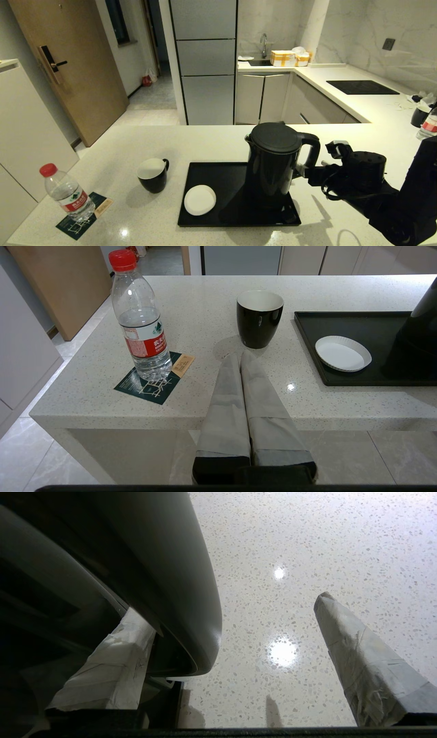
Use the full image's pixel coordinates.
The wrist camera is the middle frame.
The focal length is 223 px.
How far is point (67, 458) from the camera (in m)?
1.19
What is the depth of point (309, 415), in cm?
35.6
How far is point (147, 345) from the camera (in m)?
0.35
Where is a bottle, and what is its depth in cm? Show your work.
Location: (141, 321)
Opposite edges: (118, 323), (159, 312)
Apparent size = √((159 − 118)² + (323 − 312)²) = 42 px
Real size ≈ 6.1 cm
Depth = focal length × real size / apparent size = 223 × 6.1 / 42 = 32.4 cm
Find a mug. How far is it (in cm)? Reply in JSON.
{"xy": [259, 319], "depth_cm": 41.6}
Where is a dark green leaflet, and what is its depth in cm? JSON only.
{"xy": [150, 387], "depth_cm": 39.7}
